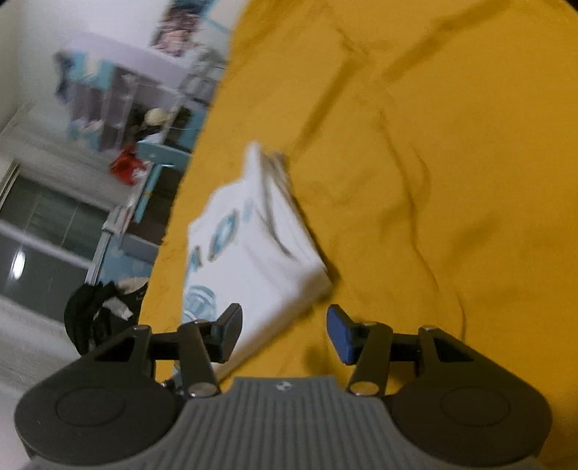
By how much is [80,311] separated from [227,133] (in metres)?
1.947

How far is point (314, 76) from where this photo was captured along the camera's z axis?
387mm

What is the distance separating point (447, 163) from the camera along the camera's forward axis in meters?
0.152

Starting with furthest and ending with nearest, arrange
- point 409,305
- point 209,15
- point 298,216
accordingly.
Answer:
point 209,15 → point 298,216 → point 409,305

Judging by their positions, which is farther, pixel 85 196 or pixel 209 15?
pixel 85 196

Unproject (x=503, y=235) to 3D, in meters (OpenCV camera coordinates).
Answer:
(0.108, -0.001, 0.109)

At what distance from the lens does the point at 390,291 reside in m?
0.154

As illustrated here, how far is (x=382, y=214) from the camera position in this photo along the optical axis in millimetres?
184

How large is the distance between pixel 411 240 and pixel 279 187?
173 mm

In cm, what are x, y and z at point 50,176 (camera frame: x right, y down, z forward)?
(-256.0, -65.9, 211.2)

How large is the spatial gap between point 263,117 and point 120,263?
2495mm

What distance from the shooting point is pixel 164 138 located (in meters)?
1.987

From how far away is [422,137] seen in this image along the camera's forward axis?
7.01 inches

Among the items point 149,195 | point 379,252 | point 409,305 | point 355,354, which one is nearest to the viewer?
point 355,354

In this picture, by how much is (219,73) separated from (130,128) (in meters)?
1.397

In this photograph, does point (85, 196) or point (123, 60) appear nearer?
point (123, 60)

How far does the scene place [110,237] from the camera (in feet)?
7.848

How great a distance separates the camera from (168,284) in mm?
583

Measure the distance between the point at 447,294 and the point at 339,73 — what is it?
312 mm

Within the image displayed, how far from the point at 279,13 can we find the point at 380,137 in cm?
130.9

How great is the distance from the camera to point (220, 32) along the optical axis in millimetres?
1631

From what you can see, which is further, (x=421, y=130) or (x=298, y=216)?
(x=298, y=216)

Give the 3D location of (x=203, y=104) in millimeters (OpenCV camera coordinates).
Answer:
(-615, -945, 1785)
